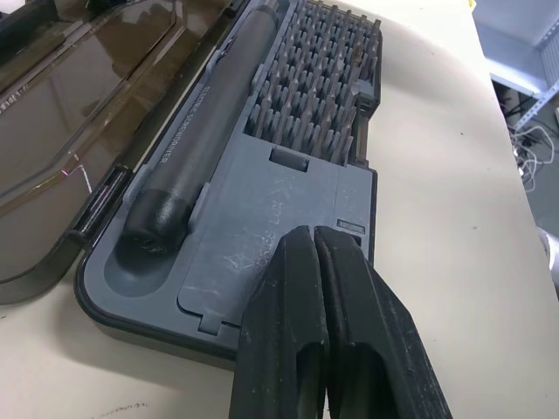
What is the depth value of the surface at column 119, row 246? Depth: 9.5 centimetres.
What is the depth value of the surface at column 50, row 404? Depth: 8.2 centimetres.
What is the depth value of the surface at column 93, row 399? Depth: 8.4 centimetres.
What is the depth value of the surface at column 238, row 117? Depth: 13.5 centimetres.
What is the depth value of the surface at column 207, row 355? Depth: 8.8 centimetres.
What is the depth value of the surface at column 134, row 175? Depth: 10.7 centimetres.
